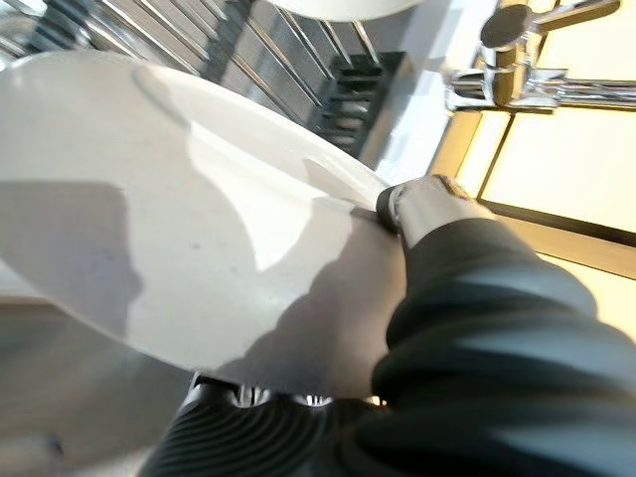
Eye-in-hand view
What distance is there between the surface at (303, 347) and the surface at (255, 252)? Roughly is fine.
A string stretched from the surface at (303, 347) to the surface at (255, 252) would measure 3 centimeters.
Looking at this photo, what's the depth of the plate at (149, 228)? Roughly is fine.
The distance between the lens and the plate at (149, 228) is 7 centimeters.
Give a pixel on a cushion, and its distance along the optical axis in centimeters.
This image doesn't seem to have a cushion in it.
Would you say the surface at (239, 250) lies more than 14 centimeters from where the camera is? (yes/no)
No
